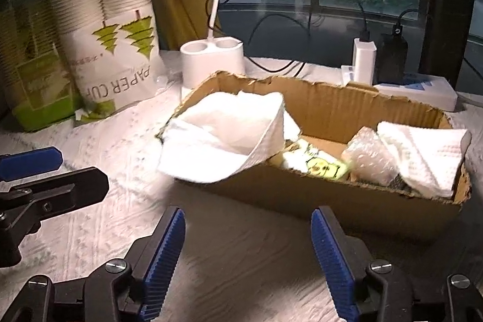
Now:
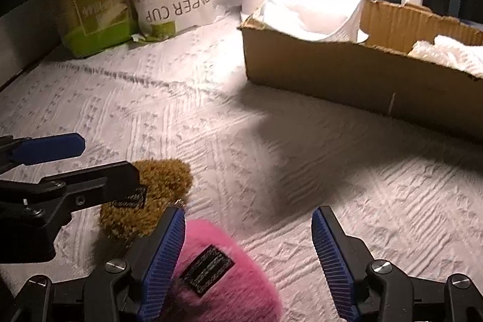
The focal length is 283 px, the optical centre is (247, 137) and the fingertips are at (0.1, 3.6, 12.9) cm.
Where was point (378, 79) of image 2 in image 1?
[301, 195]
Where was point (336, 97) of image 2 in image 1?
[260, 202]
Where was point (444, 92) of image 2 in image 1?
[374, 208]
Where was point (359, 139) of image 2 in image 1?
[279, 255]
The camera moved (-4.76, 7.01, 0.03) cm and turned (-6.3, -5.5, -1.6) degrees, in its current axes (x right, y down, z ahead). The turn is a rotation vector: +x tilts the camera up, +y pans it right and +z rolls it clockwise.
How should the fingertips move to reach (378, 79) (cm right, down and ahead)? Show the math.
Match in image 1: (301, 195)
Lens distortion: too large to triangulate
Depth by eye ~ 21.1 cm
Right of the camera ~ 10.7 cm
Down from the camera ~ -4.8 cm
From the fingertips = (right, down, depth) - fingertips = (10.7, -4.8, 21.1) - (0.1, 3.6, 12.9) = (10.6, -8.4, 8.2) cm
Between the fingers? no
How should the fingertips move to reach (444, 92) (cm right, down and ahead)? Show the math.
Match in image 1: (374, 208)
Lens distortion: too large to triangulate
Depth by eye ~ 18.5 cm
Right of the camera ~ 15.7 cm
Down from the camera ~ -3.6 cm
From the fingertips = (right, down, depth) - fingertips = (15.7, -3.6, 18.5) - (0.1, 3.6, 12.9) = (15.6, -7.2, 5.6) cm
Between the fingers? no
